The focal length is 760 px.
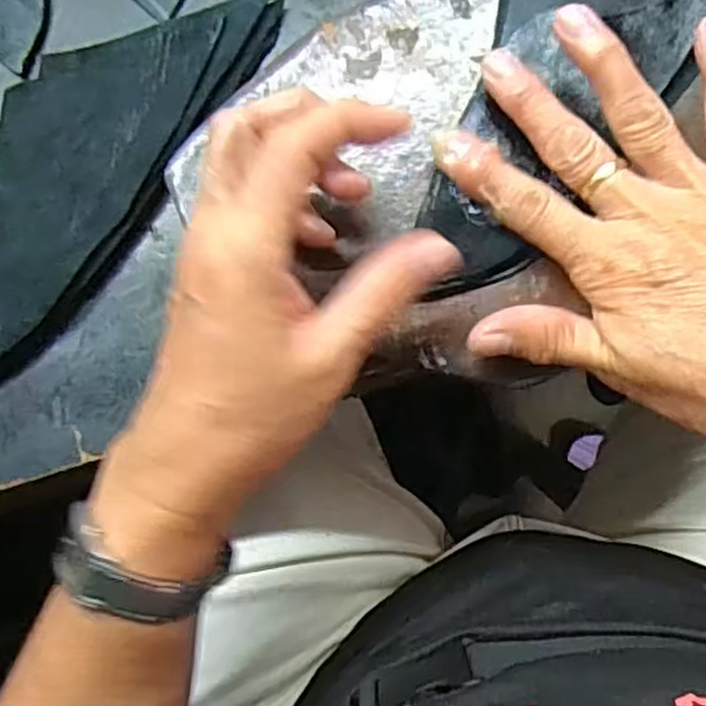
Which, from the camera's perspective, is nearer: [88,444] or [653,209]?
[653,209]

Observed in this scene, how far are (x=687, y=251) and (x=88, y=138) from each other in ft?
0.791

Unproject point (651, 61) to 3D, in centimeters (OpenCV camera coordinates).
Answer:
(12.0, -11.7, 29.9)

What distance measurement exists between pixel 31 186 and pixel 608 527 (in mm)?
357

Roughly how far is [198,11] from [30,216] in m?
0.115

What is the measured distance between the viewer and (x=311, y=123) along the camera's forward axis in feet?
0.798

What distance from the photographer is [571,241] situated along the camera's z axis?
27.6cm

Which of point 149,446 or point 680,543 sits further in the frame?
point 680,543

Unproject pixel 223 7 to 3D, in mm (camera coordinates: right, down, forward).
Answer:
(-56, -151, 334)

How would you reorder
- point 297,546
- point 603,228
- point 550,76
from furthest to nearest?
1. point 297,546
2. point 550,76
3. point 603,228

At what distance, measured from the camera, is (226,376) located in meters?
0.245

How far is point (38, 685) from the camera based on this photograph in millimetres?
275

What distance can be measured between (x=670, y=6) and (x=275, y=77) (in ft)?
0.536

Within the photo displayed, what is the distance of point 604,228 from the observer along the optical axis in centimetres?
27.1

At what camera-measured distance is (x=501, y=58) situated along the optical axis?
0.287 m

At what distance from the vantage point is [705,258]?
252 millimetres

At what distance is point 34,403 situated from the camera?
0.326 meters

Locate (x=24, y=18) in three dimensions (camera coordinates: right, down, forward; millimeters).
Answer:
(-147, -151, 346)

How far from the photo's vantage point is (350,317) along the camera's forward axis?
0.255 m

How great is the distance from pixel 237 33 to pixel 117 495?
20.1cm

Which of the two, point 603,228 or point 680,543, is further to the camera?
point 680,543

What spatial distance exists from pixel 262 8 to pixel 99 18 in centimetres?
7.4

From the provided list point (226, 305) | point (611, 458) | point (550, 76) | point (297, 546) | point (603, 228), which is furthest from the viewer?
point (611, 458)
